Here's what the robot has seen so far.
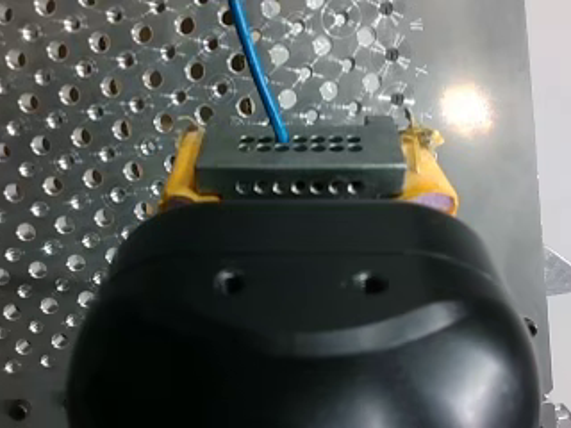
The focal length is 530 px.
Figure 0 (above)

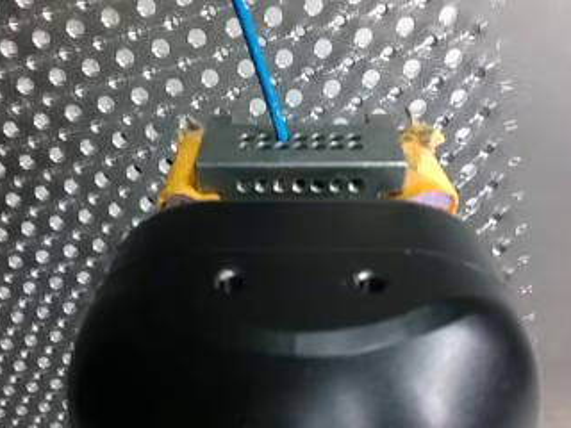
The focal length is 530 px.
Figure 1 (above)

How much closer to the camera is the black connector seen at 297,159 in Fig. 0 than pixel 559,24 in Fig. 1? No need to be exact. 13 cm.
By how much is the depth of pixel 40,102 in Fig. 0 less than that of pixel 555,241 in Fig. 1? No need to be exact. 5 cm.
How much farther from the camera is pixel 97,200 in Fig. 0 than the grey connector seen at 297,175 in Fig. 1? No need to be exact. 14 cm.
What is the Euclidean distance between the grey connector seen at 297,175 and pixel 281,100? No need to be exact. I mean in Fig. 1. 17 cm.
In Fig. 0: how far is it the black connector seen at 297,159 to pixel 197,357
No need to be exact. 6 cm.
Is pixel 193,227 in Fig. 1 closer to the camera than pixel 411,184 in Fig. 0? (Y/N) Y.
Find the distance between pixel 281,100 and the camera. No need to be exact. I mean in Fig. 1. 28 cm.
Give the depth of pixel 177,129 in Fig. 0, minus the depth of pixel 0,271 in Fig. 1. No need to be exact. -9 cm.
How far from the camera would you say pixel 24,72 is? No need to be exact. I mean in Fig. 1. 29 cm.
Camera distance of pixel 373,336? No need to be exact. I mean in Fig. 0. 7 cm.
